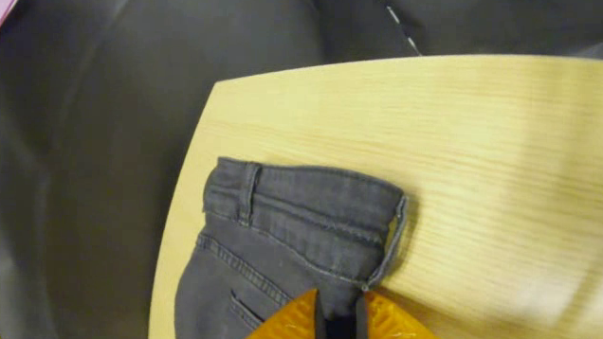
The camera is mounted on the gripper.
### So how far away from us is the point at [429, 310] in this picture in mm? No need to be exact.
118 millimetres

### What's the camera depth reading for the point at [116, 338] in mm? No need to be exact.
405 millimetres

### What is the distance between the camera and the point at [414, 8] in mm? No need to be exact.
563 millimetres

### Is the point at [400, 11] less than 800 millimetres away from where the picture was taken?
yes

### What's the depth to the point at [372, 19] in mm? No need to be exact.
595 millimetres

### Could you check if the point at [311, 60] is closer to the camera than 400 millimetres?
no

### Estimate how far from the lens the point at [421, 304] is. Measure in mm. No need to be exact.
123 millimetres

